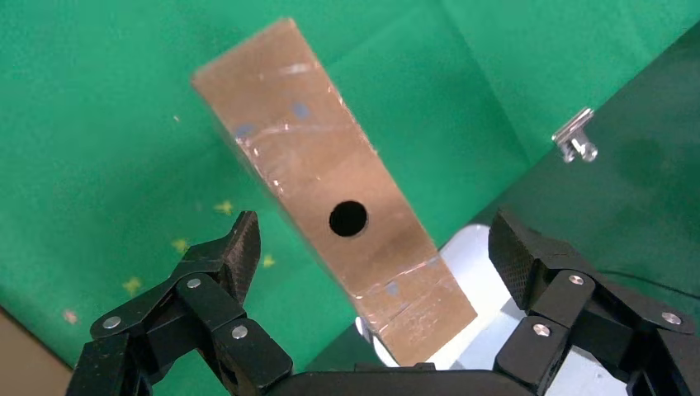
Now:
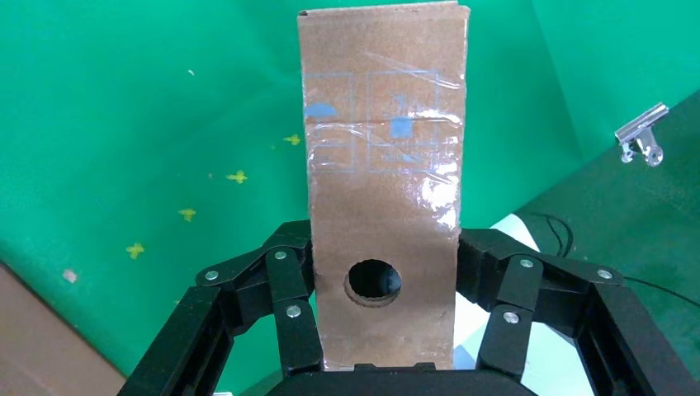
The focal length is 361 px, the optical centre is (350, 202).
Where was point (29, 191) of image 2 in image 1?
[29, 238]
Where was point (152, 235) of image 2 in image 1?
[147, 269]
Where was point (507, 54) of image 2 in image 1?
[448, 78]
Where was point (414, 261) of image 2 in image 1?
[378, 223]
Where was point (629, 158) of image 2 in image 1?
[569, 157]
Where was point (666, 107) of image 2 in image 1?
[591, 110]
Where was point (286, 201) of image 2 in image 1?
[270, 225]
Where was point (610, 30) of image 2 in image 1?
[530, 51]
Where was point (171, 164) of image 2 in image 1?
[162, 201]
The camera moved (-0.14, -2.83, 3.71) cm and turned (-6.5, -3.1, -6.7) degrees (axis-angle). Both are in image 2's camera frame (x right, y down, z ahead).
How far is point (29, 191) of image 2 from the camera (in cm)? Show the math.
In image 1: (29, 238)
Lens distortion: small
Corrected for the turn = (29, 238) rotated by (6.5, 3.1, 6.7) degrees = (63, 161)
Shift in x = 63 − 29 = 34 px
Pixels from centre = 63 − 350 = -287 px
Depth = (focal length × move right − pixels from centre × move ahead) / shift = (361 × (-0.14) − (-287) × 3.71) / 34 = (-50.54 − (-1064.77)) / 34 = 1014.23 / 34 = 29.8 cm
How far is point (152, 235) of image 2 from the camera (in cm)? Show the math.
In image 1: (147, 269)
Lens distortion: small
Corrected for the turn = (147, 269) rotated by (6.5, 3.1, 6.7) degrees = (170, 204)
Shift in y = 204 − 235 = -31 px
Pixels from centre = 204 − 202 = 2 px
Depth = (focal length × move down − pixels from centre × move ahead) / shift = (361 × (-2.83) − 2 × 3.71) / (-31) = (-1021.63 − 7.42) / (-31) = -1029.05 / (-31) = 33.2 cm
